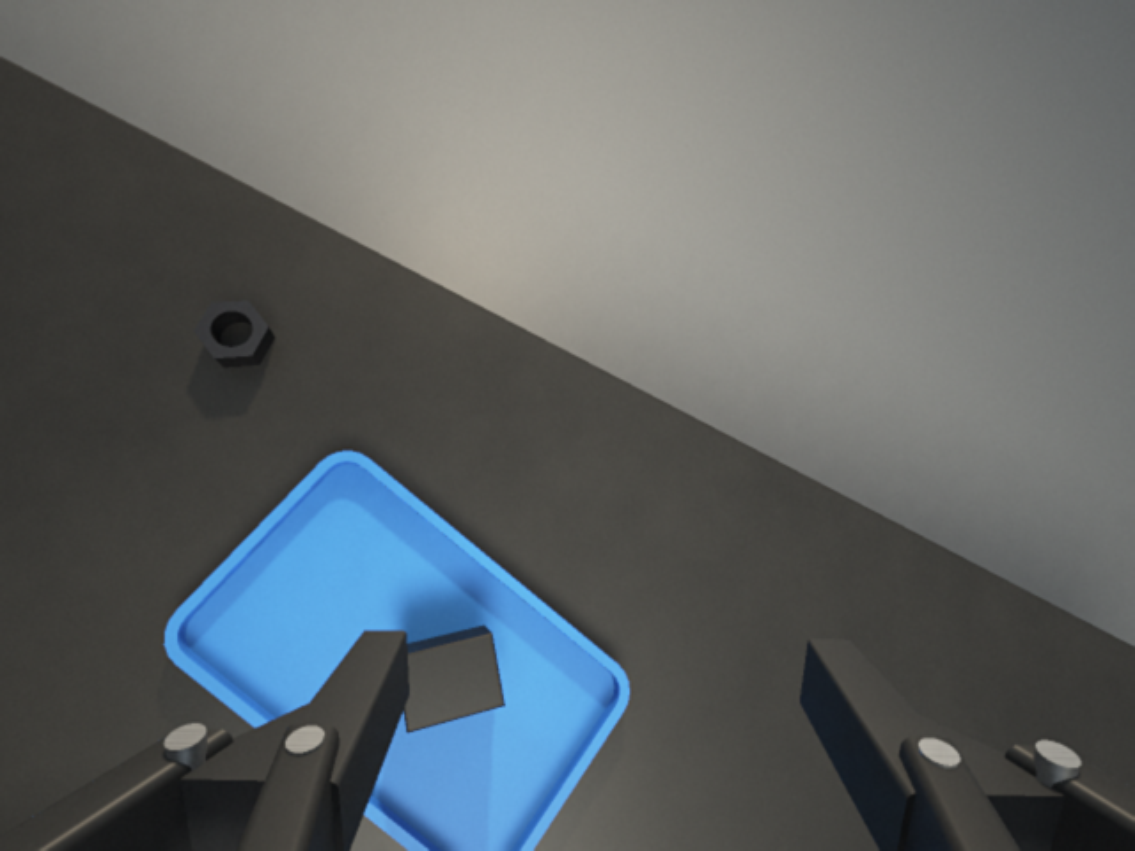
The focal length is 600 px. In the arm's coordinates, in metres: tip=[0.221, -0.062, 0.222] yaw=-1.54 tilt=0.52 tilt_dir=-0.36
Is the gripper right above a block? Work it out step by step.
Block: pixel (453, 678)
Spot straight below the gripper: (495, 603)
Gap right in the picture: about -0.019 m
Gap up in the picture: about -0.025 m
Picture right, in the arm's axes = (cos(yaw), sin(yaw)) = (cos(-1.54), sin(-1.54)) = (0.031, -1.000)
Picture up, in the arm's axes = (-sin(yaw), cos(yaw)) = (1.000, 0.031)
Move = gap right * picture right + gap up * picture up = -0.019 * (0.031, -1.000) + (-0.025) * (1.000, 0.031) = (-0.026, 0.018) m
Goal = tip + move = (0.221, -0.062) + (-0.026, 0.018) = (0.195, -0.044) m
Distance to move = sqrt((-0.026)^2 + 0.018^2) = 0.032 m
Lined up (within 0.02 m)? 0.032 >= 0.02, so no
